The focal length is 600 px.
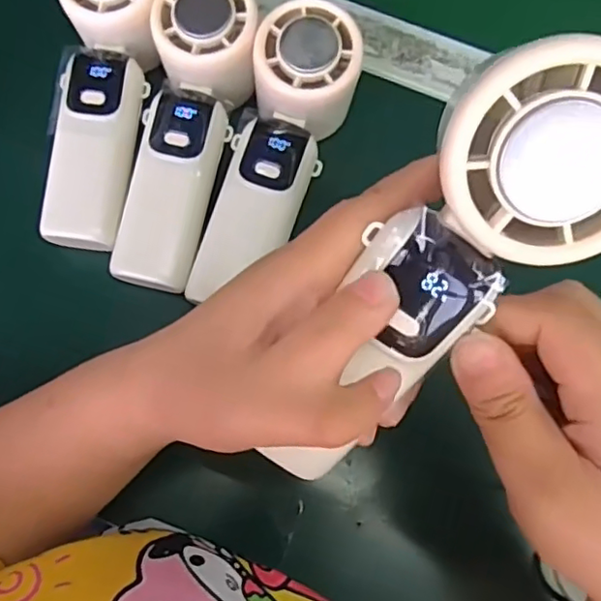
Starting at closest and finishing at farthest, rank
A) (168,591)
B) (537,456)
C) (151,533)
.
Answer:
(537,456) < (168,591) < (151,533)

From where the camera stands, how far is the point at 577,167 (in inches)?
6.33

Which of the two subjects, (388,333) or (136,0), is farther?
(136,0)

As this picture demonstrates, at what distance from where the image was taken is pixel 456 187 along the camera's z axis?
16.7 cm

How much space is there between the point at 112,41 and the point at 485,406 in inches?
10.92

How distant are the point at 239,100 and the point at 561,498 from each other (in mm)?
266

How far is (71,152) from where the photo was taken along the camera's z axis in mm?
323

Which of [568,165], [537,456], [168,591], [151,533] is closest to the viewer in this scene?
[568,165]

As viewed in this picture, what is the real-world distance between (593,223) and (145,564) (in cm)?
19.4

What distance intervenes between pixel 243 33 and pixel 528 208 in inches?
8.28

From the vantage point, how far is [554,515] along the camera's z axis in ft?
0.586

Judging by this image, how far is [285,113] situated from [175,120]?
0.058 m

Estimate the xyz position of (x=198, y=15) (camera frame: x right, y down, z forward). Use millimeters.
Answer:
(-54, -146, 322)

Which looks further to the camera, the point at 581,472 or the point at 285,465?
the point at 285,465

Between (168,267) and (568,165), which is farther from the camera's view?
(168,267)

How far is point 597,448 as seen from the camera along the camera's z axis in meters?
0.181

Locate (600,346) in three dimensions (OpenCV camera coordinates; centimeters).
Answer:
(9.0, 1.5, 18.7)

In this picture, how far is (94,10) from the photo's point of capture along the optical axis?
0.327m

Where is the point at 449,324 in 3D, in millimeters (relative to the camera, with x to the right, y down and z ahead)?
(47, 9, 195)

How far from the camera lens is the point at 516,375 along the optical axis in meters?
0.194

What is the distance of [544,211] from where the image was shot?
0.544 ft

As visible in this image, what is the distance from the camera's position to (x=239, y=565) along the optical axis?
0.821 feet
